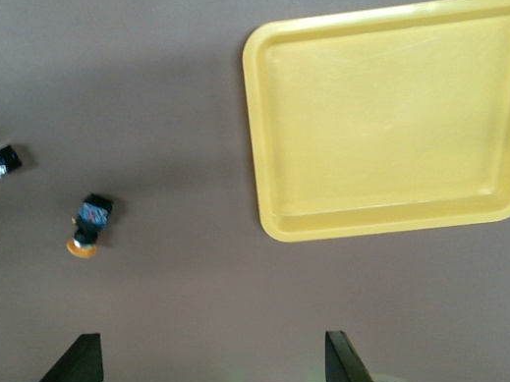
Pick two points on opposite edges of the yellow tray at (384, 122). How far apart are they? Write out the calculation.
True size ≈ 26.6 cm
Edges: (394, 7), (419, 229)
Size in pixels = √((419 - 394)² + (229 - 7)²) = 223 px
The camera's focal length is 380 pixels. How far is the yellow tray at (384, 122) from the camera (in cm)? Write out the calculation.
Distance from the camera = focal length · true size / size in pixels = 380 · 26.6 / 223 = 45.3 cm
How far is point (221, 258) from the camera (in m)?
0.544
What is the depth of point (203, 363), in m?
0.635
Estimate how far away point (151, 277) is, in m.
0.561
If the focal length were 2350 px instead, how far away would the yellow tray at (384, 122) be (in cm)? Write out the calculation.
Distance from the camera = focal length · true size / size in pixels = 2350 · 26.6 / 223 = 280.3 cm
